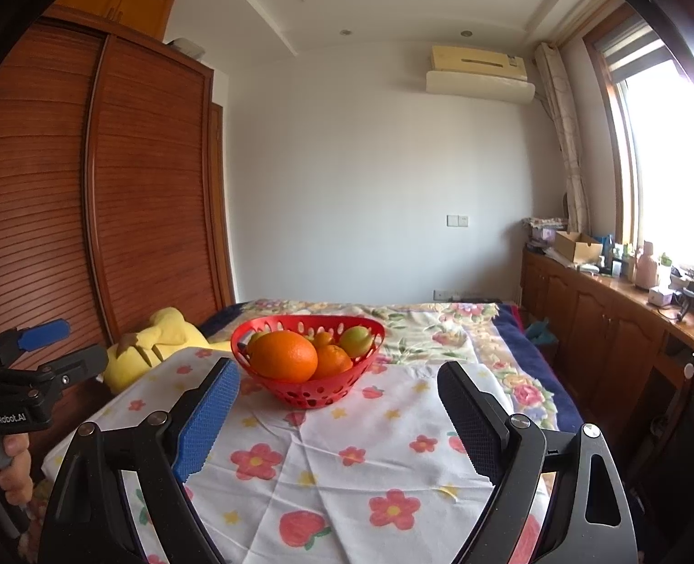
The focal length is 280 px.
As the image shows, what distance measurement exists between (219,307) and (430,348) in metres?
1.086

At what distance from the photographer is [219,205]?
7.157ft

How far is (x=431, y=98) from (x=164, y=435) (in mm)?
2366

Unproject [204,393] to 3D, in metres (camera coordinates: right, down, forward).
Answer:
(-0.049, 0.039, 0.083)

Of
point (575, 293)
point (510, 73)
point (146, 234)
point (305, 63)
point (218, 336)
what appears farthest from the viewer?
point (305, 63)

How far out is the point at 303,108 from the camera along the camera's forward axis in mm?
1957

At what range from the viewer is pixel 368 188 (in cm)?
206.5

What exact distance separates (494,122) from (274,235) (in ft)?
6.762

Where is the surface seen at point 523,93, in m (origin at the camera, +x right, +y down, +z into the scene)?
(1.358, -1.437, 1.449)

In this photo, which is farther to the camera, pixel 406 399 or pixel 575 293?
pixel 575 293

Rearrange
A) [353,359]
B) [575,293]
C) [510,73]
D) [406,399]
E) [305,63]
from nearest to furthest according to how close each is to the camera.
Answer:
[406,399] < [353,359] < [575,293] < [510,73] < [305,63]

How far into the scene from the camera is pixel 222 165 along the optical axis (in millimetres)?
2139

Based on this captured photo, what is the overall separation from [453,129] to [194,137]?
178.4 cm

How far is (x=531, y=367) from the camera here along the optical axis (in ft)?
2.804

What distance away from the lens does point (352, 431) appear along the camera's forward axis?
13.64 inches

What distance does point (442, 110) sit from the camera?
1.786 meters

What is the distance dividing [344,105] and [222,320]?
5.911ft

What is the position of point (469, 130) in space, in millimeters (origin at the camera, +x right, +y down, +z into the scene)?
(956, -1167, 1791)

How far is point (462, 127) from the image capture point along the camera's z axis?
1794 mm

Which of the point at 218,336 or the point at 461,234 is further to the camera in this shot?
the point at 461,234

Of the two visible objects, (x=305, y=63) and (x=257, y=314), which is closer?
(x=257, y=314)

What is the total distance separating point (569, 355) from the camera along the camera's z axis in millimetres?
1236

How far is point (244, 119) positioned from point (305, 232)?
1.187 meters
